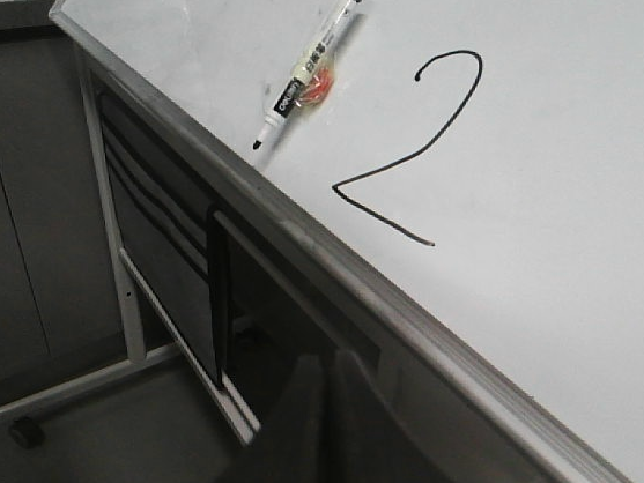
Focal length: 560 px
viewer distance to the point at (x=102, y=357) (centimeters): 131.2
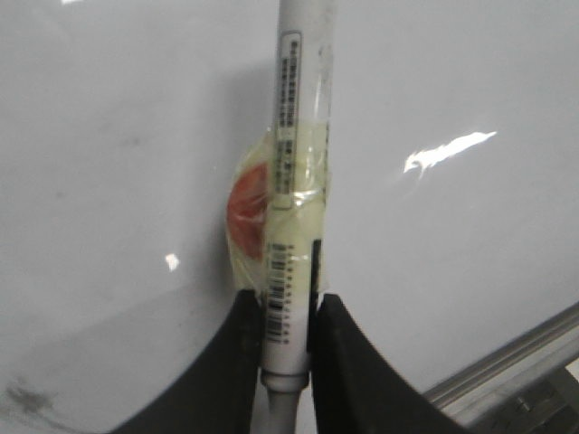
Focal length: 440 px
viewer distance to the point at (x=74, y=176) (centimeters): 12.4
